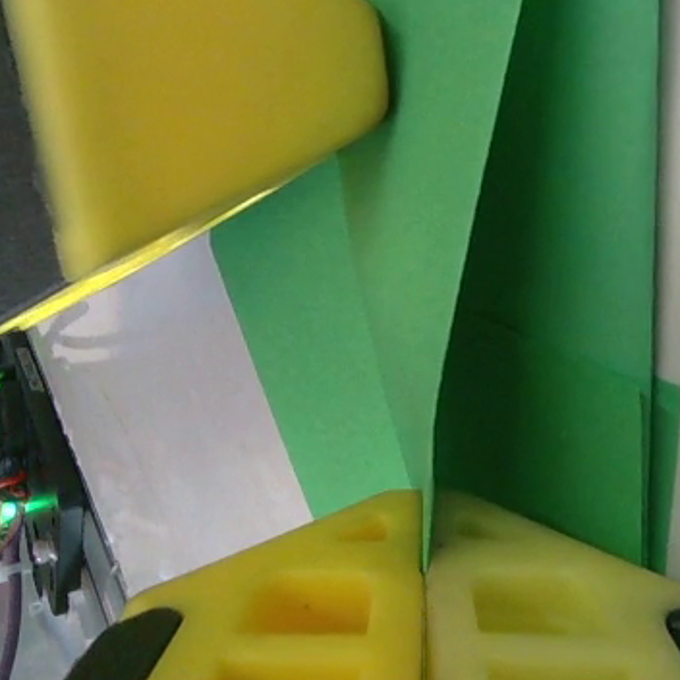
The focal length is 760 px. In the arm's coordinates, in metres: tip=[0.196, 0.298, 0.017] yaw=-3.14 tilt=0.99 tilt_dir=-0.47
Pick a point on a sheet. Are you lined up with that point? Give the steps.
Sheet: pixel (574, 84)
Going straight down, the gripper lands at: (471, 514)
Offset right in the image ≈ 0.017 m
Offset up in the image ≈ 0.053 m
Image right, in the arm's axes = (cos(yaw), sin(yaw)) = (cos(-3.14), sin(-3.14)) = (-1.000, -0.002)
Image up, in the arm's axes = (-sin(yaw), cos(yaw)) = (0.002, -1.000)
Move = offset right × image right + offset up × image up = 0.017 × (-1.000, -0.002) + 0.053 × (0.002, -1.000) = (-0.017, -0.053) m
Target = tip + move = (0.196, 0.298) + (-0.017, -0.053) = (0.179, 0.245) m
Distance to move = √((-0.017)² + (-0.053)²) = 0.056 m
Lined up (within 0.02 m)? 0.056 ≥ 0.02, so no
